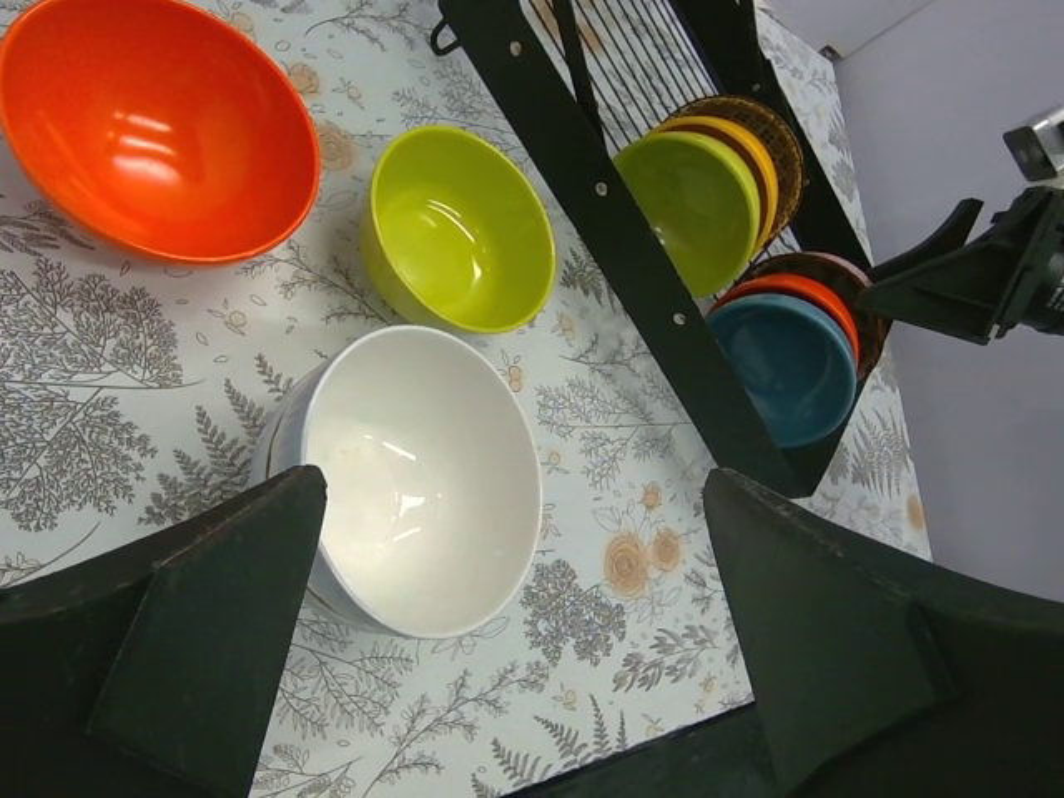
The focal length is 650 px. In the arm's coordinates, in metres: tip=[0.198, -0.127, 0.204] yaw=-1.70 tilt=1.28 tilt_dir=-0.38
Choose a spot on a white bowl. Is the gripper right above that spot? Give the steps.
White bowl: at (416, 431)
Spot straight below the gripper: (250, 545)
Error right in the picture ≈ 0.053 m
Error up in the picture ≈ 0.051 m
Picture right, in the arm's axes = (cos(yaw), sin(yaw)) = (cos(-1.70), sin(-1.70)) = (-0.129, -0.992)
Picture up, in the arm's axes = (-sin(yaw), cos(yaw)) = (0.992, -0.129)
Move = error right × picture right + error up × picture up = 0.053 × (-0.129, -0.992) + 0.051 × (0.992, -0.129) = (0.044, -0.059) m
Target = tip + move = (0.198, -0.127) + (0.044, -0.059) = (0.242, -0.186) m
Distance to move = √(0.044² + (-0.059)²) = 0.074 m
Lined up (within 0.02 m)? 0.074 ≥ 0.02, so no
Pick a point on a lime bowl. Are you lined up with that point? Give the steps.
Lime bowl: at (456, 236)
Spot straight below the gripper: (250, 545)
Error right in the picture ≈ 0.087 m
Error up in the picture ≈ 0.181 m
Picture right, in the arm's axes = (cos(yaw), sin(yaw)) = (cos(-1.70), sin(-1.70)) = (-0.129, -0.992)
Picture up, in the arm's axes = (-sin(yaw), cos(yaw)) = (0.992, -0.129)
Move = error right × picture right + error up × picture up = 0.087 × (-0.129, -0.992) + 0.181 × (0.992, -0.129) = (0.168, -0.110) m
Target = tip + move = (0.198, -0.127) + (0.168, -0.110) = (0.366, -0.237) m
Distance to move = √(0.168² + (-0.110)²) = 0.201 m
Lined up (within 0.02 m)? 0.201 ≥ 0.02, so no
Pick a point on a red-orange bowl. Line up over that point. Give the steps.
Red-orange bowl: at (150, 120)
Spot straight below the gripper: (250, 545)
Error right in the picture ≈ -0.074 m
Error up in the picture ≈ 0.166 m
Picture right, in the arm's axes = (cos(yaw), sin(yaw)) = (cos(-1.70), sin(-1.70)) = (-0.129, -0.992)
Picture up, in the arm's axes = (-sin(yaw), cos(yaw)) = (0.992, -0.129)
Move = error right × picture right + error up × picture up = -0.074 × (-0.129, -0.992) + 0.166 × (0.992, -0.129) = (0.174, 0.052) m
Target = tip + move = (0.198, -0.127) + (0.174, 0.052) = (0.372, -0.075) m
Distance to move = √(0.174² + 0.052²) = 0.182 m
Already lined up (within 0.02 m)? 0.182 ≥ 0.02, so no
